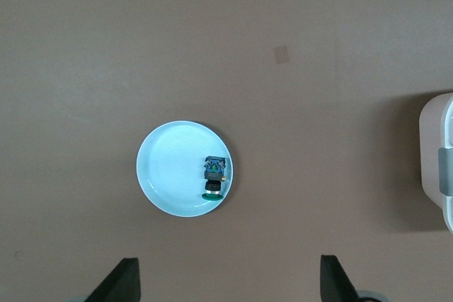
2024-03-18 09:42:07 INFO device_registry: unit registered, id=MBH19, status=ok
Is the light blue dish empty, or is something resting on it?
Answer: The dish is not empty, as a small figure-like object is resting on it.
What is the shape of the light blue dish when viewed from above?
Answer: Round
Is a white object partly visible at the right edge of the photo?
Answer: Yes, it is.
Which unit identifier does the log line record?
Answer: MBH19
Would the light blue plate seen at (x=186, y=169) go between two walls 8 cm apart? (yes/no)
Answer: no
